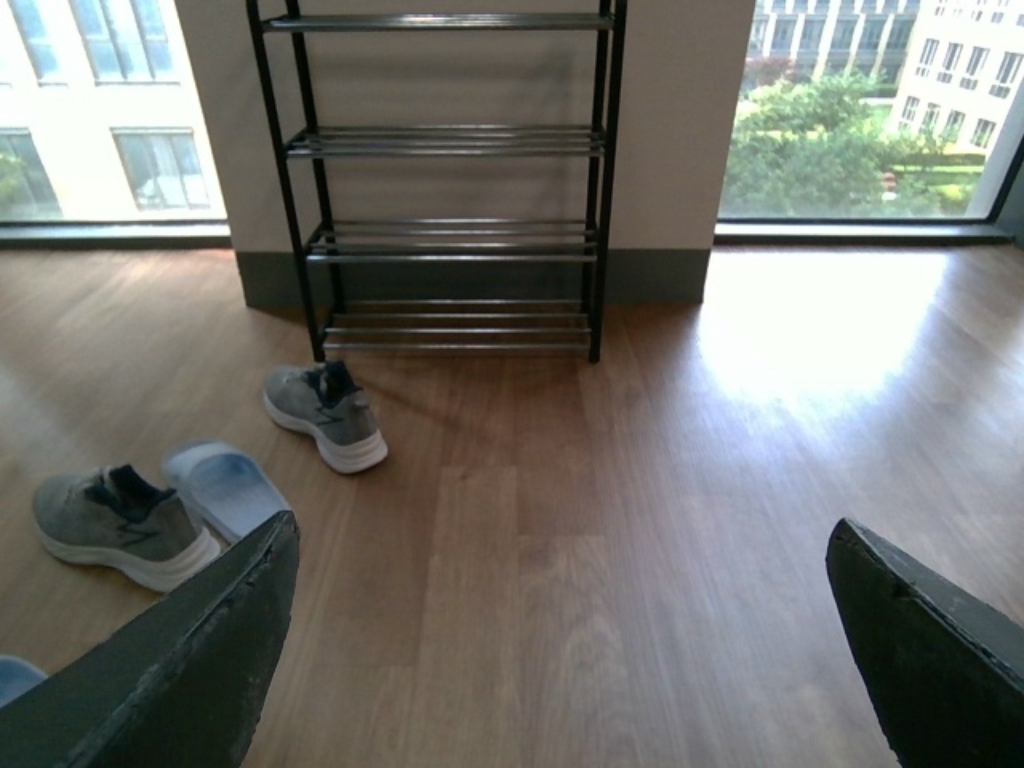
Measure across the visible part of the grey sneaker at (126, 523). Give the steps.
Actual size ≈ 9.9 cm
Endpoints: (113, 566), (141, 479)
Size in the image = √((141 − 113)² + (566 − 479)²) = 91 px
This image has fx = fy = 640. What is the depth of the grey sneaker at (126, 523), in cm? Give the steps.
Distance from the camera = focal length × actual size / size in the image = 640 × 9.9 / 91 = 69.6 cm
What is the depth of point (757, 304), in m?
1.295
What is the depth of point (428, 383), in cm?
104.6
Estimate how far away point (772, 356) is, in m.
1.129
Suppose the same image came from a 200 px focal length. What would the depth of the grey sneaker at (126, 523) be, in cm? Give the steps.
Distance from the camera = focal length × actual size / size in the image = 200 × 9.9 / 91 = 21.8 cm
